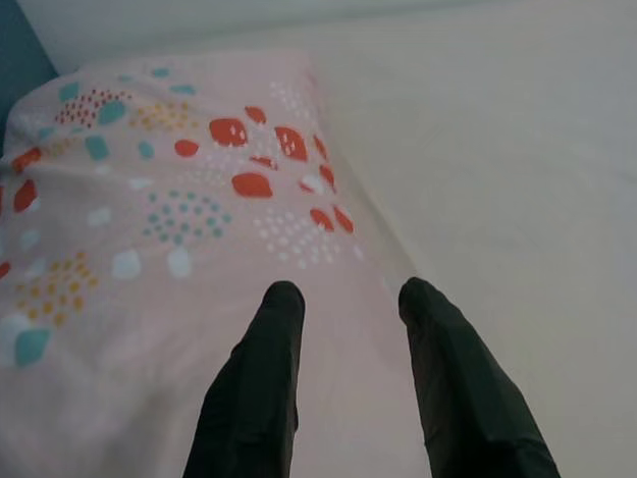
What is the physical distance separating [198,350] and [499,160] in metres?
0.470

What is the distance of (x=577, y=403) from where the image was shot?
0.369 meters

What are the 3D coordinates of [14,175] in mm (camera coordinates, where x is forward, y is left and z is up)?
(363, 266, 55)

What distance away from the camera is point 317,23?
0.783 metres

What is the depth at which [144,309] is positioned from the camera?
10.11 inches

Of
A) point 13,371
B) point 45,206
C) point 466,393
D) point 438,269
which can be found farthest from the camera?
point 438,269

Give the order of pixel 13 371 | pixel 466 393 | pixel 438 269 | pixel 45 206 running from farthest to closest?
pixel 438 269, pixel 45 206, pixel 13 371, pixel 466 393

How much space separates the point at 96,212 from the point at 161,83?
0.540 ft

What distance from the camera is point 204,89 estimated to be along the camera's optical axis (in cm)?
40.1

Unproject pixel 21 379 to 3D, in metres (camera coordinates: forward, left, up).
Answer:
(0.236, 0.169, -0.080)

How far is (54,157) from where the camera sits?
0.346 meters

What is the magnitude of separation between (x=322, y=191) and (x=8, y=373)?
255mm

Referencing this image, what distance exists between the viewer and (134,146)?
337mm

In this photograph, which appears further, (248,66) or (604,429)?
(248,66)

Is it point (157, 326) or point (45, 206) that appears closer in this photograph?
point (157, 326)

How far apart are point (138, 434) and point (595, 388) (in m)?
0.384

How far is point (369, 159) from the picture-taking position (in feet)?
1.806

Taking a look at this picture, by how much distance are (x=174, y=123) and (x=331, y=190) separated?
0.150 m

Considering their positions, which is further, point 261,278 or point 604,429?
point 604,429

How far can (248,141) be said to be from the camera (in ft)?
1.200

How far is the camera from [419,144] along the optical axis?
22.37 inches

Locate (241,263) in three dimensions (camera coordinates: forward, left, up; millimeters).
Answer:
(282, 52, -17)

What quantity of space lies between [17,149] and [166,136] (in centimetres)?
16.3
